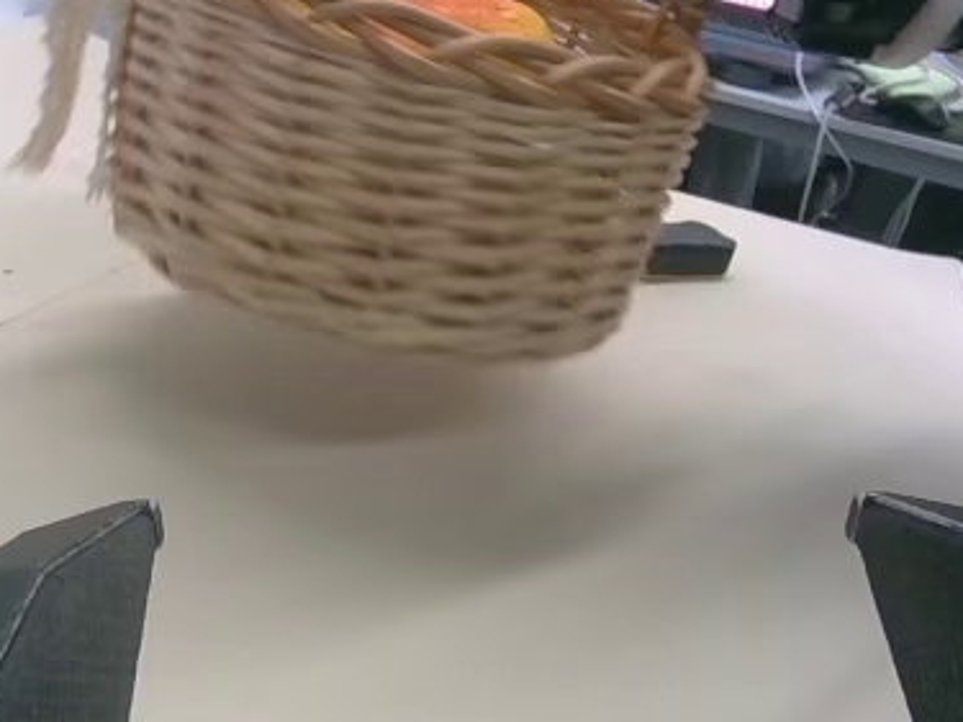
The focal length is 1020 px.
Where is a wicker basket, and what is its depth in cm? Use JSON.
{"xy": [378, 173], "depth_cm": 28.6}
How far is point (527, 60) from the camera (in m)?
0.28
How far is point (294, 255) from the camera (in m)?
0.30
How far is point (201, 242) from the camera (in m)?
0.31
